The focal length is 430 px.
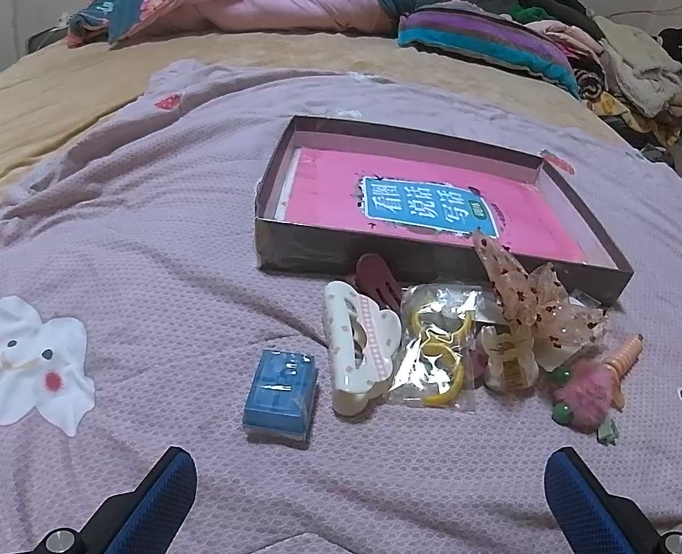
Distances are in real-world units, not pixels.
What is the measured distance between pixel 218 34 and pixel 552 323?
1.311 m

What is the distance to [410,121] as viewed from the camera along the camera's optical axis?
570mm

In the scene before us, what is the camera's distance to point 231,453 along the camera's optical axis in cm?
19.2

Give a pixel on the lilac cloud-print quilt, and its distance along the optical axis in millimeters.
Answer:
(126,284), 269 millimeters

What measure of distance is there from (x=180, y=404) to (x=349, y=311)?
10.9 centimetres

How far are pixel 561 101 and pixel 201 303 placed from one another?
1.127 metres

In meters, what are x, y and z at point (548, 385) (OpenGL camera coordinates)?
(0.135, -0.068, -0.248)

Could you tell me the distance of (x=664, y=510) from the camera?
6.95 inches

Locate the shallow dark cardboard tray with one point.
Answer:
(604,239)

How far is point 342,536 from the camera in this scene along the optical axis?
166mm

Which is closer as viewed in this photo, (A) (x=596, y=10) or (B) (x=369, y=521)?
(B) (x=369, y=521)

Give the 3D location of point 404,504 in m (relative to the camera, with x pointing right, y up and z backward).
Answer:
(0.029, -0.106, -0.178)

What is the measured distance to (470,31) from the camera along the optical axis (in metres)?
1.117

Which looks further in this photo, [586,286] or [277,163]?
[277,163]

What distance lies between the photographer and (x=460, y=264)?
291 millimetres

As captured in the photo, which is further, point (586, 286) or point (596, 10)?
point (596, 10)

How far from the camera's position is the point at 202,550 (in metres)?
0.157

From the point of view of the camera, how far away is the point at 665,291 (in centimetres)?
35.1

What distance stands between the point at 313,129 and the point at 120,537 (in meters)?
0.448
